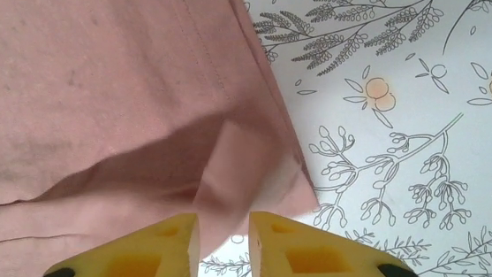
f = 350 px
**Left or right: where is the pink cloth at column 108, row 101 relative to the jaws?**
Left.

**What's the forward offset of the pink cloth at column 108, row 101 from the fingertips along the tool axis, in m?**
0.090 m.

